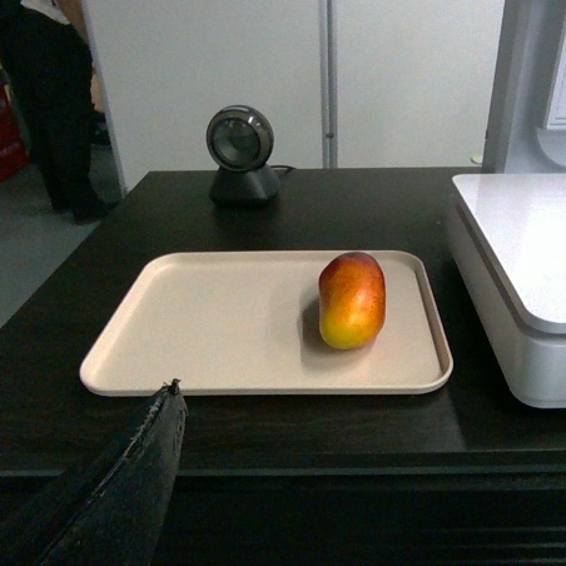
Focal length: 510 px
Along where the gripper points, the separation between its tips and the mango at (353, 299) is 0.28 meters.
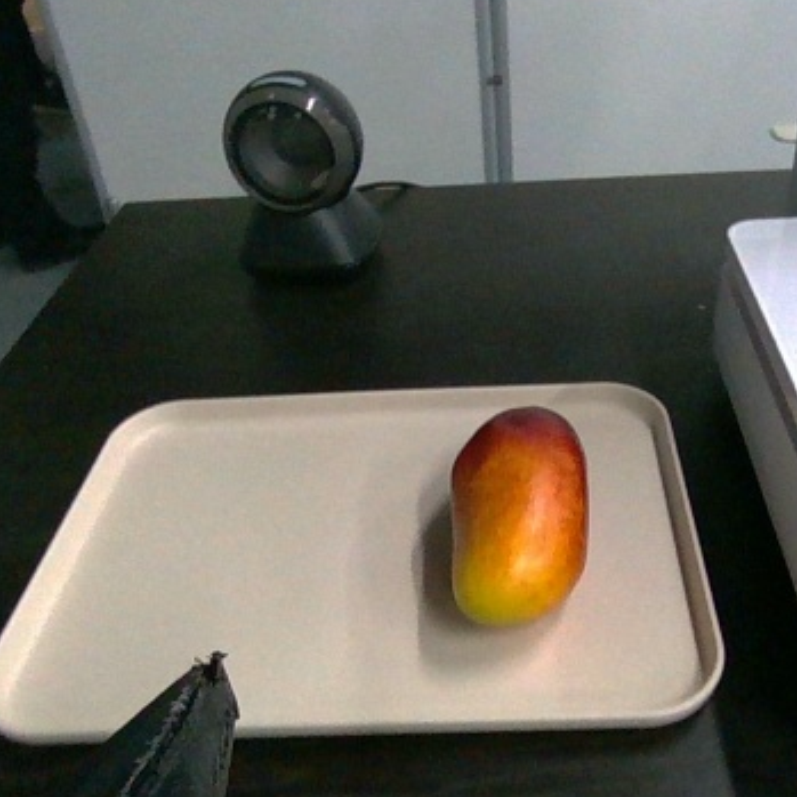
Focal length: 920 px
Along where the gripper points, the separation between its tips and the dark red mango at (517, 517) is 0.24 meters.
